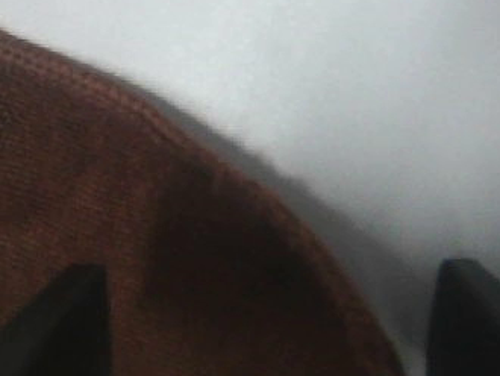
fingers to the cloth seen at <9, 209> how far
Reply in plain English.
The gap from the gripper tips to the cloth seen at <9, 209> is around 0.060 meters.
